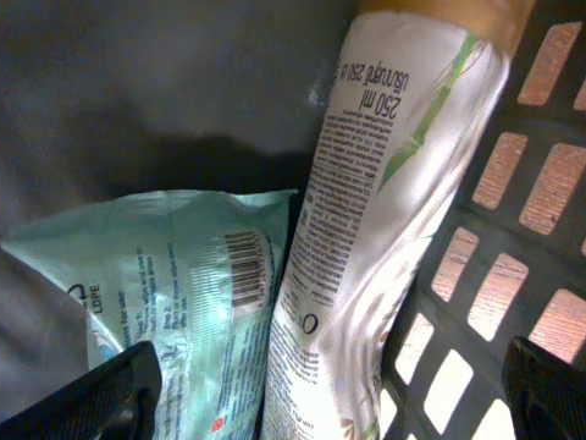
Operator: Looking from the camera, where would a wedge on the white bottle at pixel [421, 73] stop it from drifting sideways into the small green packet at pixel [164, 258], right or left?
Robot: left
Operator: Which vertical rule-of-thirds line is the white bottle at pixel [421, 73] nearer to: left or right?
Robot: right
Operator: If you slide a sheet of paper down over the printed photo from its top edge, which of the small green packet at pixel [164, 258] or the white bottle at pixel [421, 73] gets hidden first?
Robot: the white bottle
